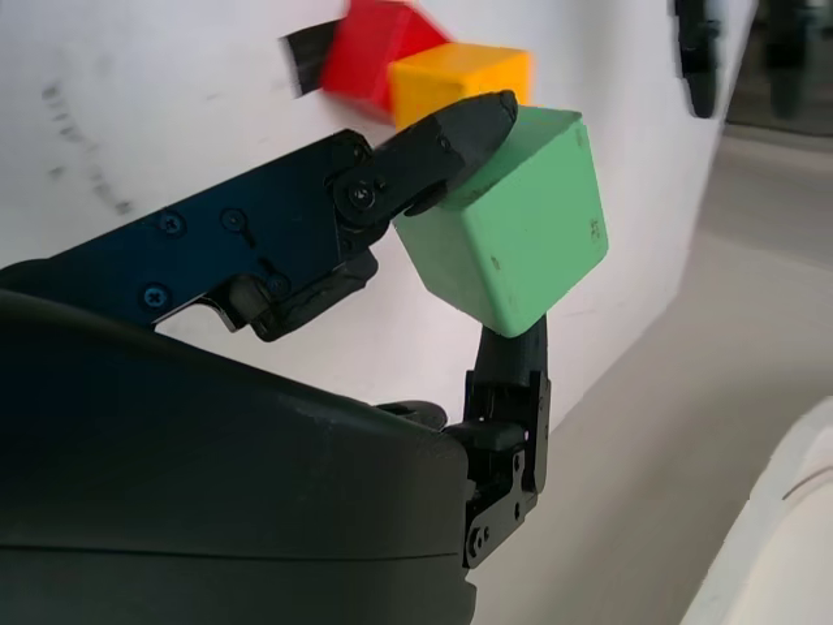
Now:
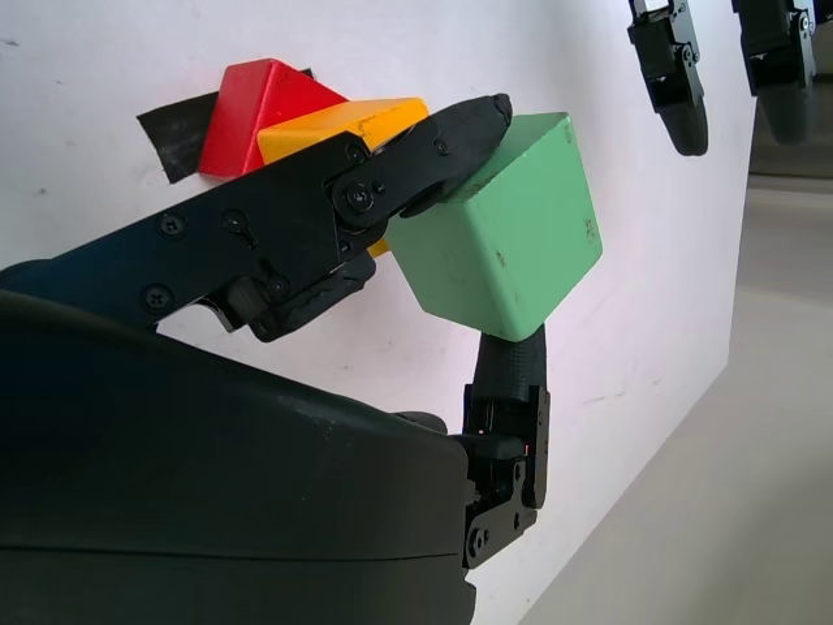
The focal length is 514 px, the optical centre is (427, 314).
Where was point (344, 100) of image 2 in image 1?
[451, 41]
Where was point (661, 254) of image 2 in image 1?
[643, 191]
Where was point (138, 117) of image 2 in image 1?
[286, 37]
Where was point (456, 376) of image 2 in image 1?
hidden
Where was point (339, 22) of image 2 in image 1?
out of view
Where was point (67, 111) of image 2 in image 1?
[234, 31]
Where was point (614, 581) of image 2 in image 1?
[562, 474]
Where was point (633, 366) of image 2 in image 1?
[606, 288]
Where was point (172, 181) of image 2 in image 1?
[297, 96]
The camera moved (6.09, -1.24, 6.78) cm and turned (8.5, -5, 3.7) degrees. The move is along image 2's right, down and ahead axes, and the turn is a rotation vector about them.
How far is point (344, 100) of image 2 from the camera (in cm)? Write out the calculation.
Same point in image 1: (451, 41)
Lens distortion: small
Without the rotation = (451, 41) rotated by (-8.5, 5, -3.7) degrees = (479, 129)
Shift in x = 479 - 344 = 135 px
Pixels from centre = 479 - 427 = 52 px
Depth = (focal length × move right - pixels from centre × move ahead) / shift = (514 × 6.09 - 52 × 6.78) / 135 = (3130.26 - 352.56) / 135 = 2777.7 / 135 = 20.6 cm
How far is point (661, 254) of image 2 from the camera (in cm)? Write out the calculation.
Same point in image 1: (643, 191)
Lens distortion: small
Without the rotation = (643, 191) rotated by (-8.5, 5, -3.7) degrees = (685, 251)
Shift in x = 685 - 661 = 24 px
Pixels from centre = 685 - 427 = 258 px
Depth = (focal length × move right - pixels from centre × move ahead) / shift = (514 × 6.09 - 258 × 6.78) / 24 = (3130.26 - 1749.24) / 24 = 1381.02 / 24 = 57.5 cm
